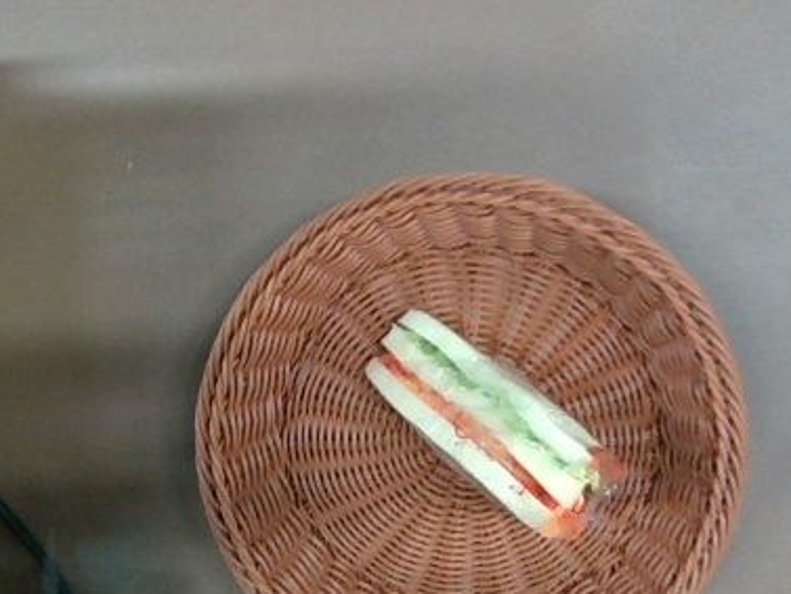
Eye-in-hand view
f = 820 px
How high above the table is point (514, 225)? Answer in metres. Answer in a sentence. It's 0.035 m up.
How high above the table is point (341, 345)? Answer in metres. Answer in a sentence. It's 0.015 m up.
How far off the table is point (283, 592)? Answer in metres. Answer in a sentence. It's 0.045 m up.
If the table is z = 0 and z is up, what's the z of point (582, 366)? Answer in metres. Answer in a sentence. Its height is 0.016 m.
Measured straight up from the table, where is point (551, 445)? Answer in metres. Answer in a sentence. It's 0.113 m up.
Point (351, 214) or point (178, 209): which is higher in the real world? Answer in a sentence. It's point (351, 214).
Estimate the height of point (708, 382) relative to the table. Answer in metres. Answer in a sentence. It's 0.058 m up.
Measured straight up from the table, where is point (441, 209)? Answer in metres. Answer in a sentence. It's 0.046 m up.
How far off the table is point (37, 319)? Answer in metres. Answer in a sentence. It's 0.000 m up.
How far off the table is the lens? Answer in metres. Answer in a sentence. It's 0.480 m up.
